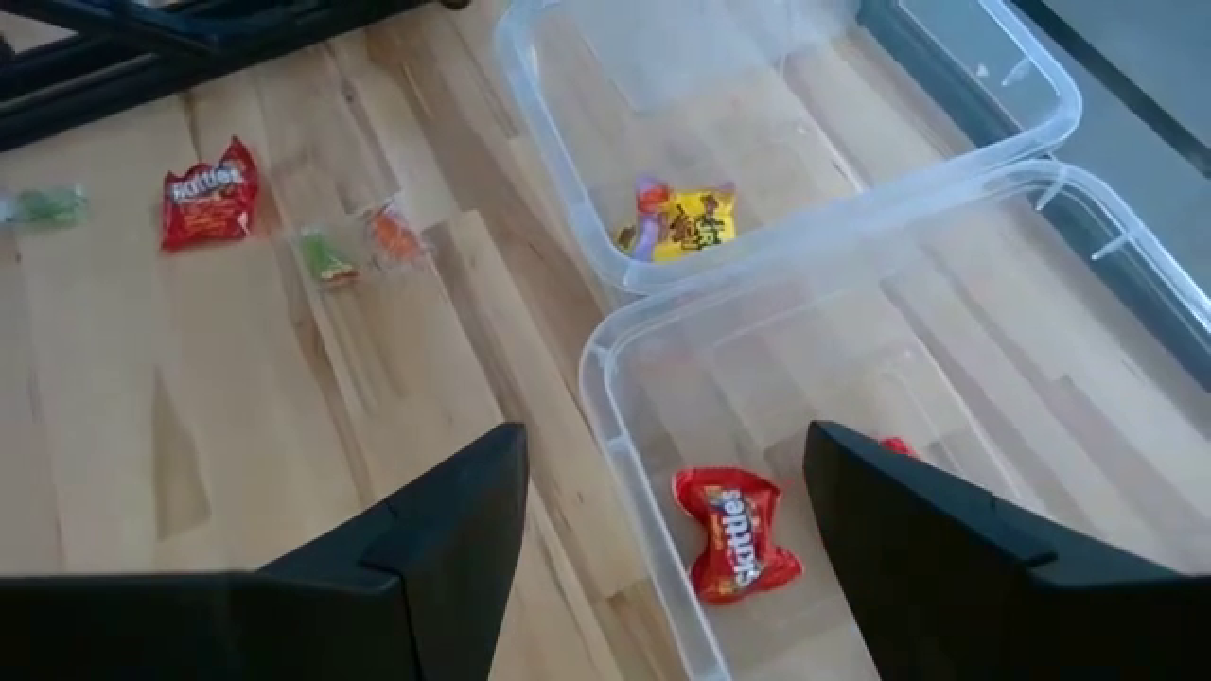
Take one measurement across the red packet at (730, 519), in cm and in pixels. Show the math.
Physical size ~ 7.3 cm
Edge pixels: (715, 465), (752, 593)
Apparent size = sqrt((752 - 715)**2 + (593 - 465)**2) = 133 px
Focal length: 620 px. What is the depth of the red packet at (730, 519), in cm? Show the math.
Distance = focal length * physical size / apparent size = 620 * 7.3 / 133 = 34.0 cm
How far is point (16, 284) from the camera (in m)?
0.437
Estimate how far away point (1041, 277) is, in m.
0.427
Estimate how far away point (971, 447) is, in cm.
38.1
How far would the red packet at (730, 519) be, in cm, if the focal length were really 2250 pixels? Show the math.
Distance = focal length * physical size / apparent size = 2250 * 7.3 / 133 = 123.5 cm
